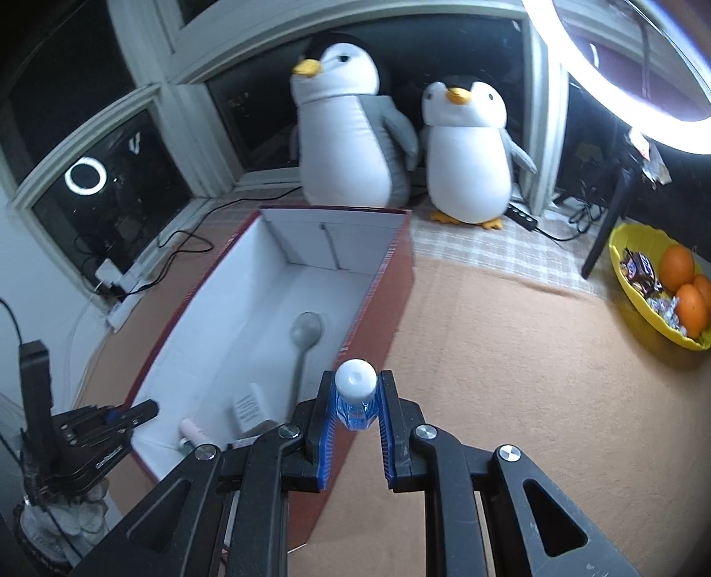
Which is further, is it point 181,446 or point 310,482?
point 181,446

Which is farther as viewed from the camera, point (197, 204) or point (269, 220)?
point (197, 204)

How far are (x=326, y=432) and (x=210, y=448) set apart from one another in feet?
0.117

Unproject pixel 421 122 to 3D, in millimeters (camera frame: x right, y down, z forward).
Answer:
(91, -262, 314)

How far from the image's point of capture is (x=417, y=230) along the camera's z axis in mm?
376

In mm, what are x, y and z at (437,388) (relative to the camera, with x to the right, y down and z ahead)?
(76, 75, 243)

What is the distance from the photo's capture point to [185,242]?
515mm

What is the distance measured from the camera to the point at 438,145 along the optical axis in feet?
0.954

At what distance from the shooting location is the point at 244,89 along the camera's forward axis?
403mm

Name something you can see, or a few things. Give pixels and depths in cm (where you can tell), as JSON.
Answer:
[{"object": "ring light", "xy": [622, 58]}, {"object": "white cap", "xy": [355, 391], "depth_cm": 9.0}]

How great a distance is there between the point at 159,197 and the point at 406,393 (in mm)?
698

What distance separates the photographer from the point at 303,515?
155 mm

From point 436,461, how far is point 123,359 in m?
0.531

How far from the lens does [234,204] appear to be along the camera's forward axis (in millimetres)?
560

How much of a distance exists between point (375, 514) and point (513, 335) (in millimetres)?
221

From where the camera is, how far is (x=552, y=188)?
321mm

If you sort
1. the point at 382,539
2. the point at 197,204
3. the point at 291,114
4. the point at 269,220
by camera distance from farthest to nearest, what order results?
the point at 197,204 → the point at 291,114 → the point at 269,220 → the point at 382,539

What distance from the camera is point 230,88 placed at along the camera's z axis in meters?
0.405
